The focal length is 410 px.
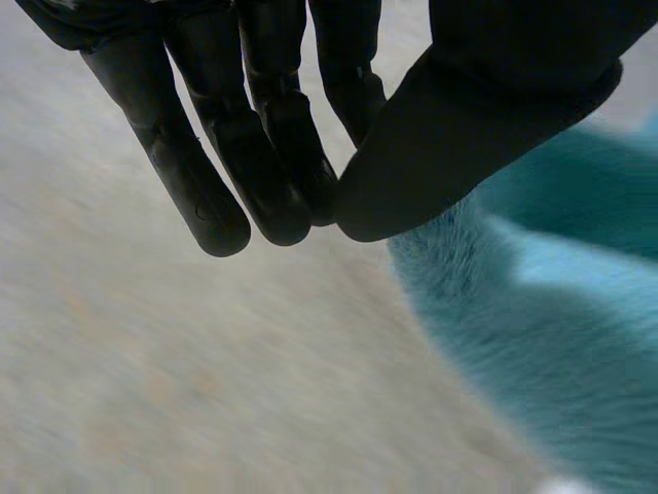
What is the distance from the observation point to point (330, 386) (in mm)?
588

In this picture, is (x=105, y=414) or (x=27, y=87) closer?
(x=105, y=414)

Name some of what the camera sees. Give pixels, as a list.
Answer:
- towel [555,351]

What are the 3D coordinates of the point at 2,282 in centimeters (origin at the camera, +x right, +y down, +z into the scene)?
(-47.5, 4.7, 58.0)

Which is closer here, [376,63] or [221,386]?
[221,386]

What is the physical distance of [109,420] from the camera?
0.54 m

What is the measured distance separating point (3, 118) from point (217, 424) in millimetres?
610

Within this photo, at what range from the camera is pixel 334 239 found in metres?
0.66

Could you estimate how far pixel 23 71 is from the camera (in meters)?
0.70

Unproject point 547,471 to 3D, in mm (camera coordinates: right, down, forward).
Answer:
(319, 325, 586)

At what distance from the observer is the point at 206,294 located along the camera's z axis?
1.997 ft

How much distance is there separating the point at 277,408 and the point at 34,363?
340 mm

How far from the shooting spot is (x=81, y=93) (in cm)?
69.4

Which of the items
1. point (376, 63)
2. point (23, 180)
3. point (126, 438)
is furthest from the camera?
point (376, 63)

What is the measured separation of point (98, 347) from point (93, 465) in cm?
15.2

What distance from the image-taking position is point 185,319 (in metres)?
0.59

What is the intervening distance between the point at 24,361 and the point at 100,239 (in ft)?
0.64

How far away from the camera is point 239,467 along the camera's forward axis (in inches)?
21.28
